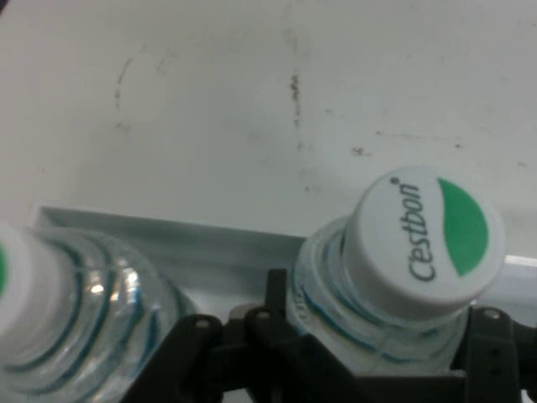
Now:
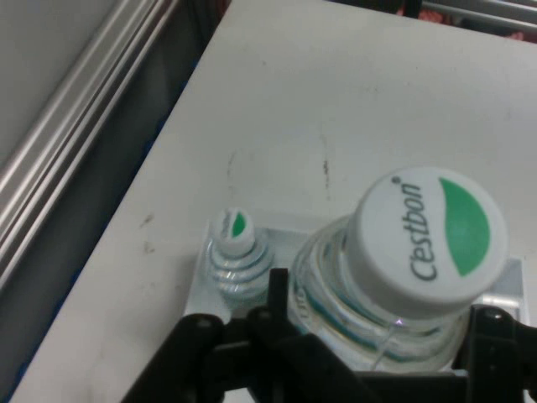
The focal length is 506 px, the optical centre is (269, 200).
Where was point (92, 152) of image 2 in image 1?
out of view
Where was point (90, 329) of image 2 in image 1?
out of view
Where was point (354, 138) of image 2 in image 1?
[345, 38]
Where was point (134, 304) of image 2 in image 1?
out of view
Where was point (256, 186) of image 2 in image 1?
[167, 125]
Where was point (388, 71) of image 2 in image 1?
out of view
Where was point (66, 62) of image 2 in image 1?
out of view
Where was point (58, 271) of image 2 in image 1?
out of view
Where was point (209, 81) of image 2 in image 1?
out of view
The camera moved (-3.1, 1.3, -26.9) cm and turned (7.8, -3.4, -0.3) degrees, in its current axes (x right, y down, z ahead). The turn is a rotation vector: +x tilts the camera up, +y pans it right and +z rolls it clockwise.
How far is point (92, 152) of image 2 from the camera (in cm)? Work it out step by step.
In image 1: out of view, so can't triangulate
Depth ≈ 78.5 cm
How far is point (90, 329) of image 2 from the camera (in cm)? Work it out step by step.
In image 1: out of view, so can't triangulate
Depth ≈ 53.8 cm
